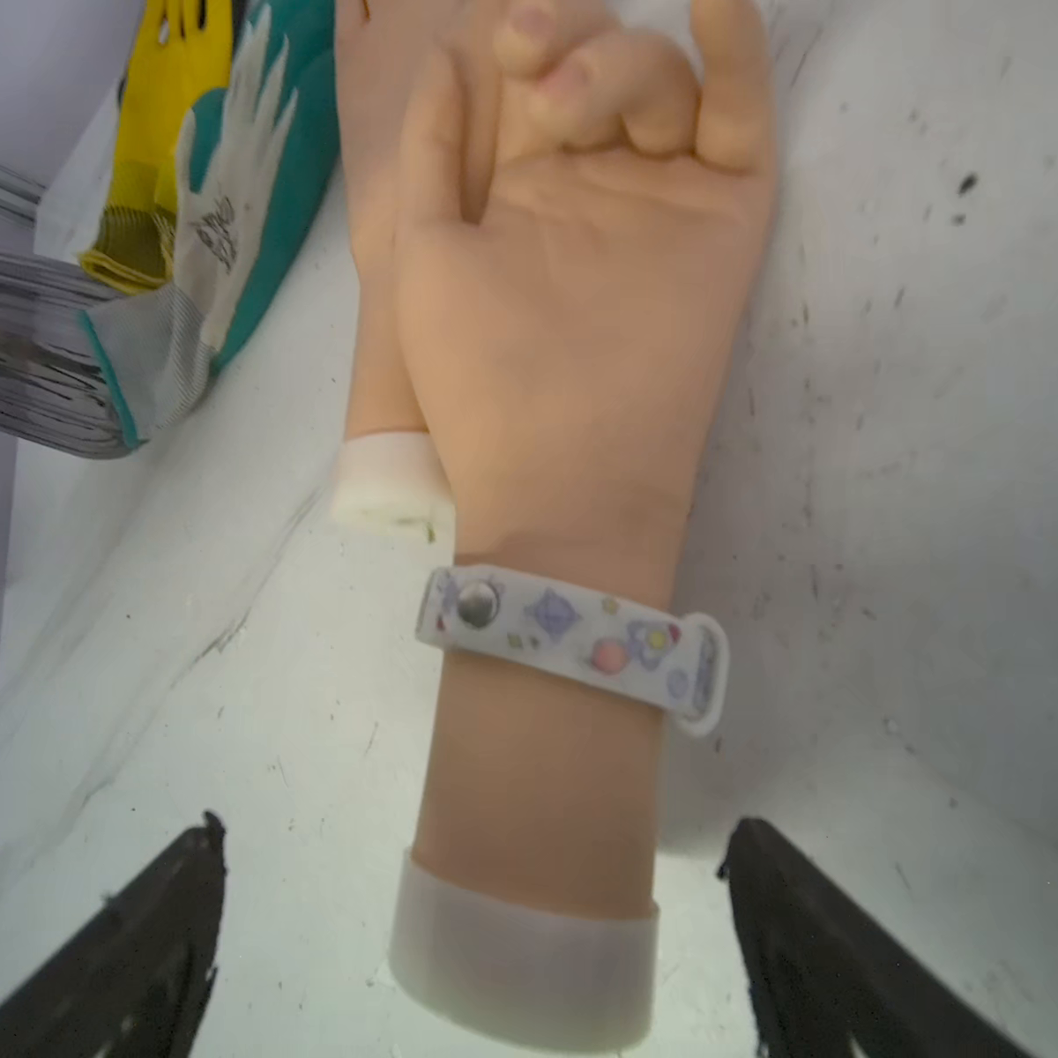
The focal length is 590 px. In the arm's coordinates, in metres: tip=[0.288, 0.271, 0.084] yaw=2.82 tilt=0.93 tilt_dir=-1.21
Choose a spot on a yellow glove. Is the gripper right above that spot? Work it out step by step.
Yellow glove: at (182, 53)
Where the gripper would land: (507, 842)
Offset right in the picture ≈ -0.250 m
Offset up in the picture ≈ 0.349 m
Picture right, in the arm's axes = (cos(yaw), sin(yaw)) = (cos(2.82), sin(2.82)) = (-0.949, 0.316)
Picture up, in the arm's axes = (-sin(yaw), cos(yaw)) = (-0.316, -0.949)
Move = offset right · picture right + offset up · picture up = -0.250 · (-0.949, 0.316) + 0.349 · (-0.316, -0.949) = (0.127, -0.410) m
Goal = tip + move = (0.288, 0.271) + (0.127, -0.410) = (0.415, -0.139) m
Length of the move = √(0.127² + (-0.410)²) = 0.429 m
Lined up (within 0.02 m)? 0.429 ≥ 0.02, so no
